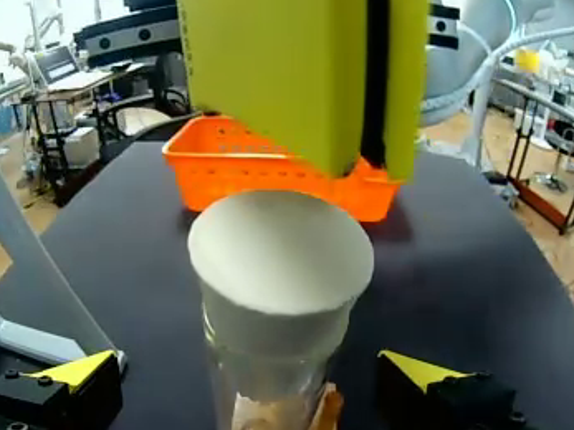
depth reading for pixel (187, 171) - 16.1in
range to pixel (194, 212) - 17.6in
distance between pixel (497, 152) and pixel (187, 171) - 130.3in
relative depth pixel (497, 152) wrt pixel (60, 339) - 103.7in
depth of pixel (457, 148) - 98.1in
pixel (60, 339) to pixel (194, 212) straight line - 9.6in
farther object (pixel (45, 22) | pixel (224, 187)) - pixel (45, 22)
